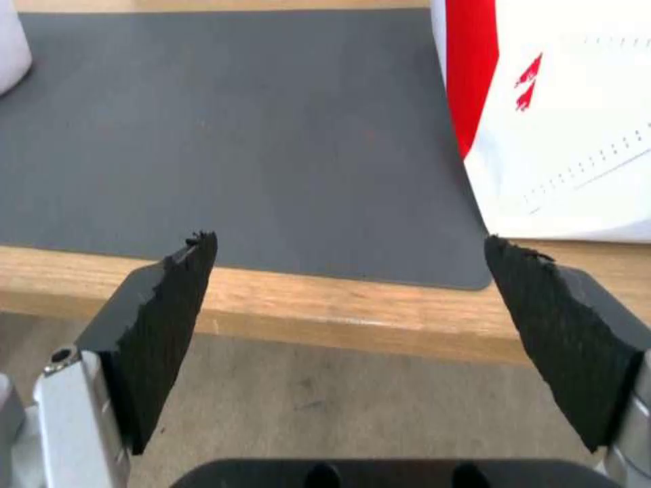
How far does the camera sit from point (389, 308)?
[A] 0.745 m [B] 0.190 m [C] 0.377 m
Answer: [B] 0.190 m
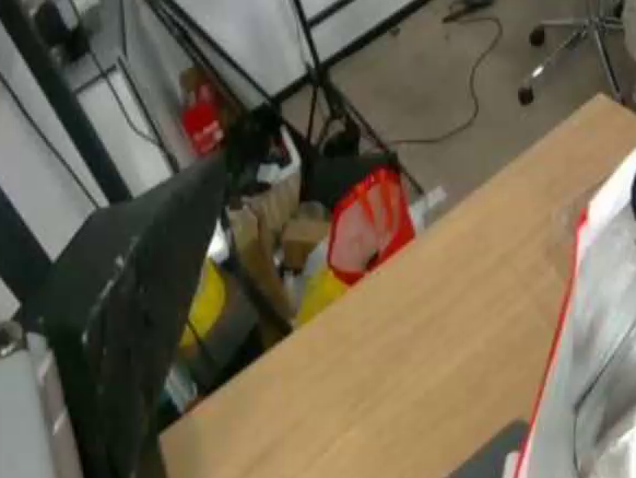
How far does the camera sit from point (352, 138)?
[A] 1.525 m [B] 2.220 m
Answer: [B] 2.220 m
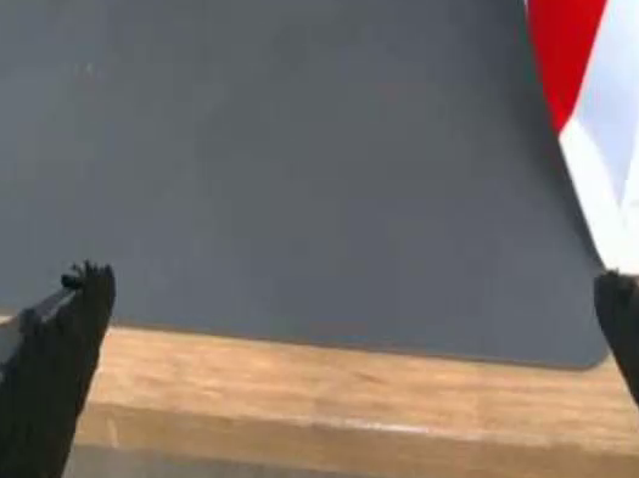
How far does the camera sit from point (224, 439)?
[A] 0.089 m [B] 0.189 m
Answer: [B] 0.189 m
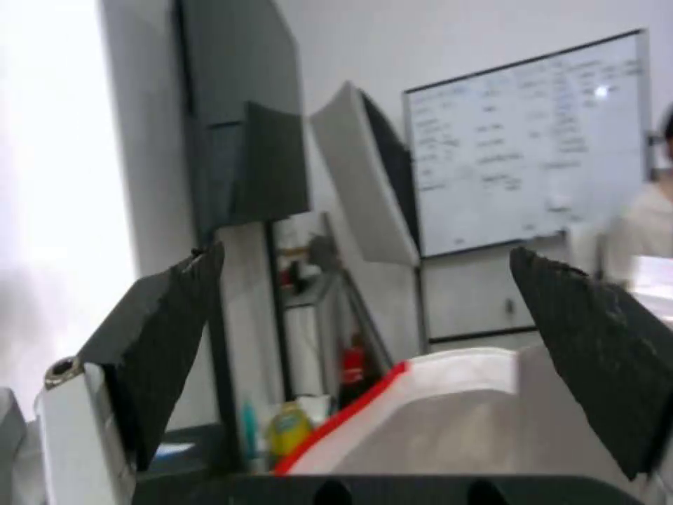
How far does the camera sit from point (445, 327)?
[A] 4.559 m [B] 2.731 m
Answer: [B] 2.731 m
